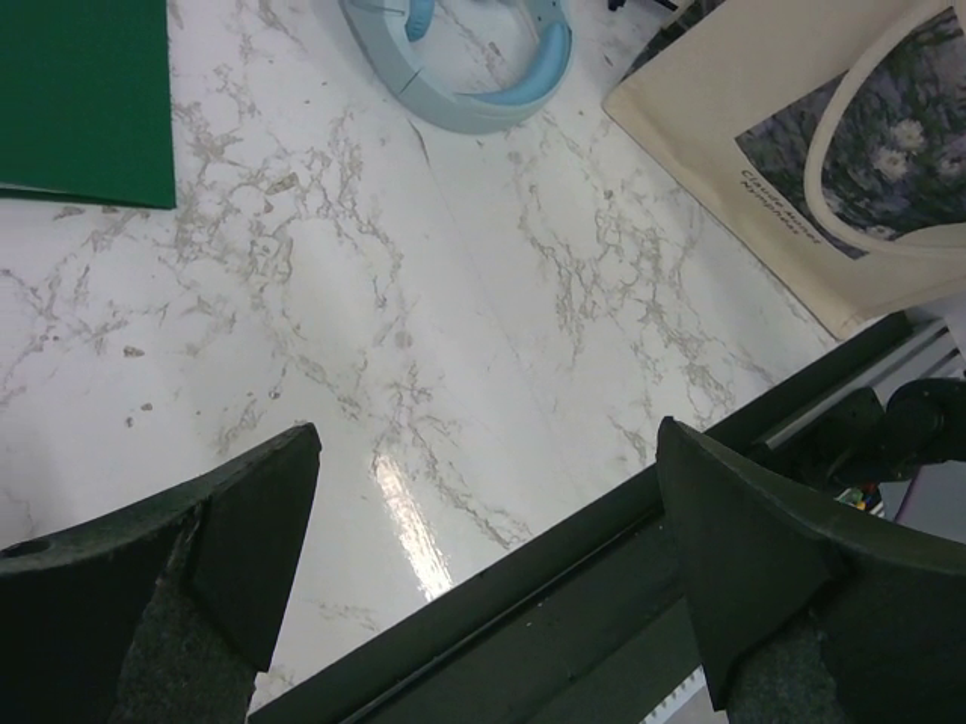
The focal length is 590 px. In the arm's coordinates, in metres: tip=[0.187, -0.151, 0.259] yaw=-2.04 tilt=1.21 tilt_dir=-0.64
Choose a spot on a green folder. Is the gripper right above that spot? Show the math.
Green folder: at (85, 91)
Going straight down, the gripper lands at: (320, 498)
Gap right in the image ≈ -0.161 m
Gap up in the image ≈ 0.233 m
Image right, in the arm's axes = (cos(yaw), sin(yaw)) = (cos(-2.04), sin(-2.04)) = (-0.452, -0.892)
Image up, in the arm's axes = (-sin(yaw), cos(yaw)) = (0.892, -0.452)
Move = gap right × image right + gap up × image up = -0.161 × (-0.452, -0.892) + 0.233 × (0.892, -0.452) = (0.281, 0.038) m
Target = tip + move = (0.187, -0.151) + (0.281, 0.038) = (0.468, -0.113) m
Distance to move = √(0.281² + 0.038²) = 0.284 m
Lined up (within 0.02 m)? 0.284 ≥ 0.02, so no
